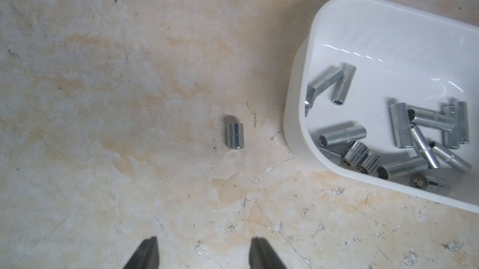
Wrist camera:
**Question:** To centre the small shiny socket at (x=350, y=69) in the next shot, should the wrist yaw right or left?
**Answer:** right

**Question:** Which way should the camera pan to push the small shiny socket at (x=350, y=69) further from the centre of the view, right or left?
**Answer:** left

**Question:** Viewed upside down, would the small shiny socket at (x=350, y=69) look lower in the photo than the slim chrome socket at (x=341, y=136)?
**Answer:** yes

